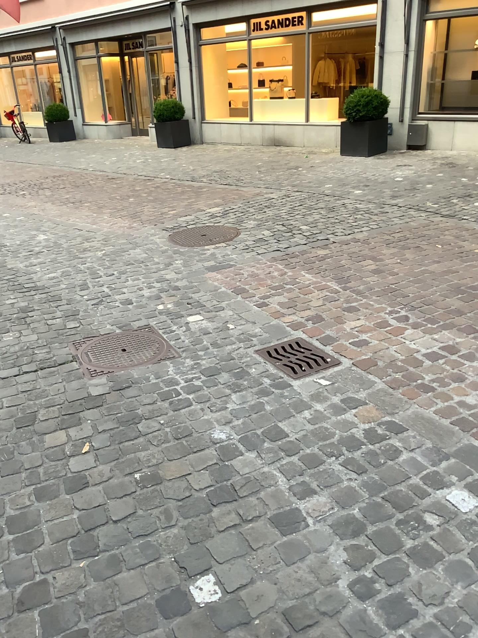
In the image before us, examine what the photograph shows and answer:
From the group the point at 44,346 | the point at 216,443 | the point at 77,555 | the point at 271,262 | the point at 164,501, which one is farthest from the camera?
the point at 271,262

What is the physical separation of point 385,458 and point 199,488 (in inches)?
27.8

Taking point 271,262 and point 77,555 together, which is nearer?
point 77,555

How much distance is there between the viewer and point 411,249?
4.40 meters

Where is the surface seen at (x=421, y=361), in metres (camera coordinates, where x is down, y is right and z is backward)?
(0.25, 0.92, -2.66)

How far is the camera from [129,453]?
82.6 inches

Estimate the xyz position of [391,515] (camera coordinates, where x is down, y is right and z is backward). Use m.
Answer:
(0.66, 0.50, -1.72)

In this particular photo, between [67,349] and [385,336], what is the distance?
70.9 inches

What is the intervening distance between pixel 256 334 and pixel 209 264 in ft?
4.76

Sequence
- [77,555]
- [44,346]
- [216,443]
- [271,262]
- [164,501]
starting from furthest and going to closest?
1. [271,262]
2. [44,346]
3. [216,443]
4. [164,501]
5. [77,555]

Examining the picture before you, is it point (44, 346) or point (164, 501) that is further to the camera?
point (44, 346)

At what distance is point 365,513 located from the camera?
5.71 ft

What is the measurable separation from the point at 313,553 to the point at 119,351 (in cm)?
169

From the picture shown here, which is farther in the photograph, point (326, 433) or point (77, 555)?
point (326, 433)

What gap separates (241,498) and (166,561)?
349 millimetres

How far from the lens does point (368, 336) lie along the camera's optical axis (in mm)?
2982

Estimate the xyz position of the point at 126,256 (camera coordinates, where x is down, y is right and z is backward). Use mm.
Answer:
(-493, -991, -4719)

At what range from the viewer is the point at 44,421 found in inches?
91.6

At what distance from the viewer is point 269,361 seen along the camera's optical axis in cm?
280

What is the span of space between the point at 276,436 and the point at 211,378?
58cm

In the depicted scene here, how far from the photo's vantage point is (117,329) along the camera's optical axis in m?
3.26

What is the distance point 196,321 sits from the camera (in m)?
3.34

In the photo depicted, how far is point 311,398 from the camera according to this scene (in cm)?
243
